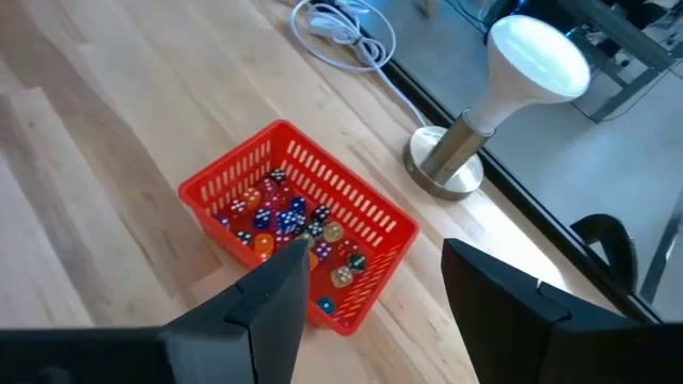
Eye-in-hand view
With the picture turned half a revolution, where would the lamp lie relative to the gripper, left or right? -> left
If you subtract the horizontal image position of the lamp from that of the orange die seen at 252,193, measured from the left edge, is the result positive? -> no
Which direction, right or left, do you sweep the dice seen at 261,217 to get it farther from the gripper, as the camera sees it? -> left
